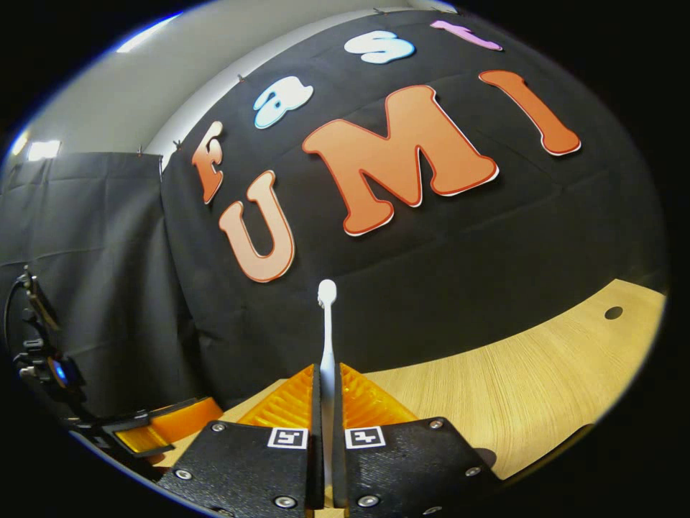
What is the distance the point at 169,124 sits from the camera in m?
0.968

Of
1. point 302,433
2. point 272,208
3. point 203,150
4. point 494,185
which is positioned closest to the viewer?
point 302,433

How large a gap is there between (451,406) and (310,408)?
0.349m

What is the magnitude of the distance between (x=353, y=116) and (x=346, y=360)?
2.350ft

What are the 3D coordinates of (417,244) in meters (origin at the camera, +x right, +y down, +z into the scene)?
(0.153, -0.034, 0.464)

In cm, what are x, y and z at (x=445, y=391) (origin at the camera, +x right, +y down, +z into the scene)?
(20.0, 28.3, 34.1)

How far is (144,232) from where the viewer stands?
697 mm

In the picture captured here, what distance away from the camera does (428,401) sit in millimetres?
330

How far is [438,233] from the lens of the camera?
443 mm

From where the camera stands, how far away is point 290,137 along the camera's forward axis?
0.536m

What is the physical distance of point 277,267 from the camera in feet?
2.075

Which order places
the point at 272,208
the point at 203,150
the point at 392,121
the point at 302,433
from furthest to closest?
1. the point at 203,150
2. the point at 272,208
3. the point at 392,121
4. the point at 302,433

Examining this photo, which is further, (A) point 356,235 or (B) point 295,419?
(A) point 356,235

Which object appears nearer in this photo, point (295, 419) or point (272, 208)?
point (295, 419)

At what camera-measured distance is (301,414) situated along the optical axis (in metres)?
0.081

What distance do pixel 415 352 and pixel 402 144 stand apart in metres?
0.541

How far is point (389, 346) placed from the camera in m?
0.530

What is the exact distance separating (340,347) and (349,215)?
0.392 m

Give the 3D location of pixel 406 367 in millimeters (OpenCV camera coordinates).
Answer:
(163, 311, 512)

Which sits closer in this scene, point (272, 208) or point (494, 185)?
point (494, 185)

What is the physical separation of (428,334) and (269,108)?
0.851 meters

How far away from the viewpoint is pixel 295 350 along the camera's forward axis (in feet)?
2.170

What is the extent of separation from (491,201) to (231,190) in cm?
74.3
